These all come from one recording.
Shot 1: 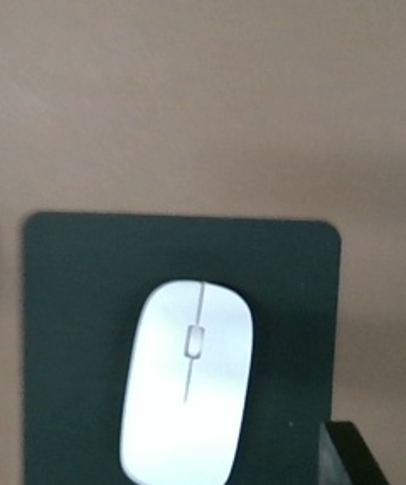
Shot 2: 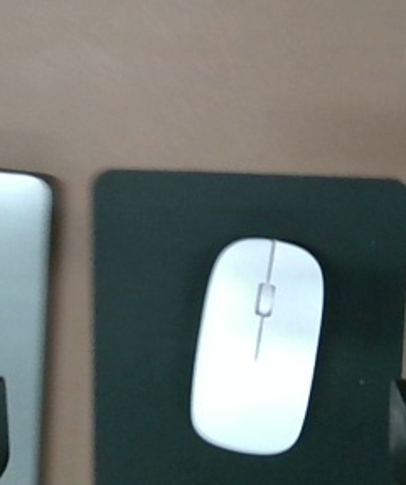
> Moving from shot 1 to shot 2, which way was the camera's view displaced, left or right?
left
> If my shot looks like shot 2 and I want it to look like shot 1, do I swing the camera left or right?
right
